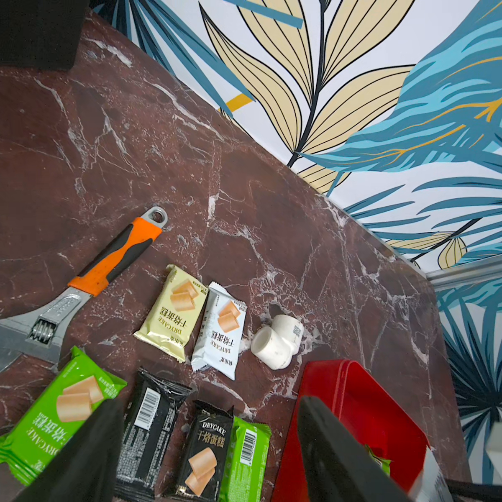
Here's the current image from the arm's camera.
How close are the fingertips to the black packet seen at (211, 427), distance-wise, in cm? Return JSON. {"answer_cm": 19.1}
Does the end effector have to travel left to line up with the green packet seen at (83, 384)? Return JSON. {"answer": true}
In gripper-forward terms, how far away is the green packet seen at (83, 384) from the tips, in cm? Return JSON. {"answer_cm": 8.7}
